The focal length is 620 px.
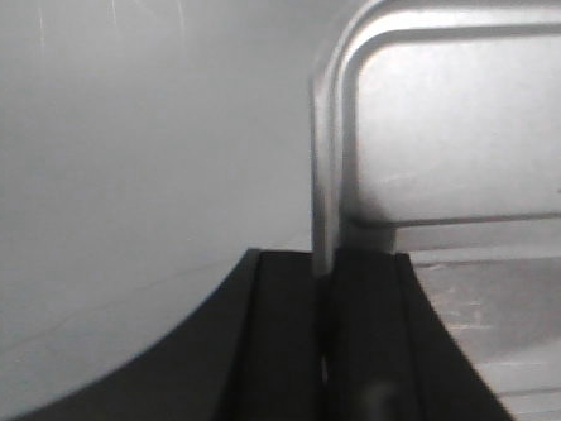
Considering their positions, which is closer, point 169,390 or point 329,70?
point 169,390

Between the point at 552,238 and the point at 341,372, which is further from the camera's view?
the point at 552,238

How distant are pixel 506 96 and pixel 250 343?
72mm

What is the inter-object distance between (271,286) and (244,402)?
2.8 cm

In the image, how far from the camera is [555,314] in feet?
0.49

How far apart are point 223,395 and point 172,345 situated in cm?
1.5

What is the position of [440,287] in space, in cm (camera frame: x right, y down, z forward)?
(3.8, 1.8, 14.7)

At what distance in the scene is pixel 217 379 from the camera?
7.5cm

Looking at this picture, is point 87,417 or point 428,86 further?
point 428,86

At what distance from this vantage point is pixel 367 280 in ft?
0.34

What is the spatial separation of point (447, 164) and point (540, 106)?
0.02 m

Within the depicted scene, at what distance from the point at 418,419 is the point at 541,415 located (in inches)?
4.27

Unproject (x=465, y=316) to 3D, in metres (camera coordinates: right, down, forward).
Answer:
(0.045, 0.026, 0.152)

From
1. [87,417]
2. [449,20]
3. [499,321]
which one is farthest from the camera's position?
[499,321]

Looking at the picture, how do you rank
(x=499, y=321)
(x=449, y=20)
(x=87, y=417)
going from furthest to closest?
(x=499, y=321) → (x=449, y=20) → (x=87, y=417)

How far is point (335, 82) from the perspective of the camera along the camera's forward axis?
0.12 m

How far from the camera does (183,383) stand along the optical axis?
0.07m

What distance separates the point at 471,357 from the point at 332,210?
0.206 ft

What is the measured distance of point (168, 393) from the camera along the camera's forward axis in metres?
0.07

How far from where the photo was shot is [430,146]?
0.12m

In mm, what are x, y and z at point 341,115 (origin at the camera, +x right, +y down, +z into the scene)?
(12, -18, 119)

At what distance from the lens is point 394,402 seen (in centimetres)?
7.8

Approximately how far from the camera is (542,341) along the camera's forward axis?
6.13 inches
